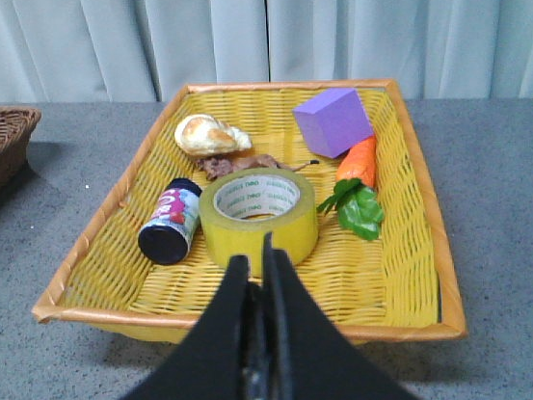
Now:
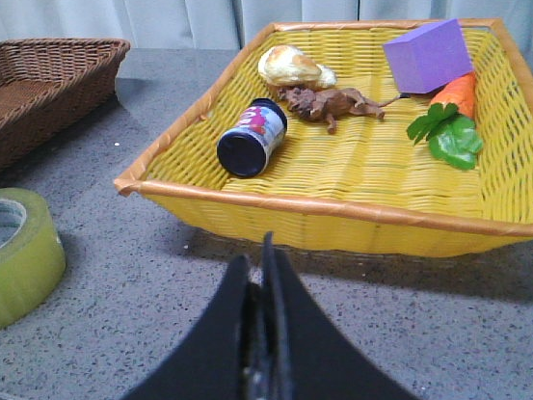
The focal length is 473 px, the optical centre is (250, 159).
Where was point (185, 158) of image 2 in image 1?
[106, 258]
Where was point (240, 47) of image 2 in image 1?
[157, 102]
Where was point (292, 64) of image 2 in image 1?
[208, 138]
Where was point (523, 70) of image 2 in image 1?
[414, 145]
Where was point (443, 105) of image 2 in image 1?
[348, 179]
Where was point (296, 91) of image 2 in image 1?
[213, 162]
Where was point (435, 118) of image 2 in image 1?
[341, 191]
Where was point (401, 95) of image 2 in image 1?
[311, 160]
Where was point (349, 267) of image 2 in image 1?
hidden
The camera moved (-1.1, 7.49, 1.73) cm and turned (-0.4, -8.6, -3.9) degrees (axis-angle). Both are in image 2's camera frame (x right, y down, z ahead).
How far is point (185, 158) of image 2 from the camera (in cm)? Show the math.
In image 1: (106, 258)
Lens distortion: small
With the camera's turn undone = (106, 258) rotated by (0.4, 8.6, 3.9) degrees = (175, 244)
Parallax in y = 244 - 158 = 86 px
Pixels from centre = 244 - 159 = 85 px
Depth = (focal length · move down - pixels from centre · move ahead) / parallax = (473 · 7.49 - 85 · 1.73) / 86 = (3542.77 - 147.05) / 86 = 3395.72 / 86 = 39.5 cm
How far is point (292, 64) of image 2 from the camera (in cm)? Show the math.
In image 1: (208, 138)
Lens distortion: small
With the camera's turn undone = (208, 138) rotated by (0.4, 8.6, 3.9) degrees = (281, 134)
Parallax in y = 134 - 64 = 70 px
Pixels from centre = 134 - 159 = -25 px
Depth = (focal length · move down - pixels from centre · move ahead) / parallax = (473 · 7.49 - (-25) · 1.73) / 70 = (3542.77 - (-43.25)) / 70 = 3586.02 / 70 = 51.2 cm
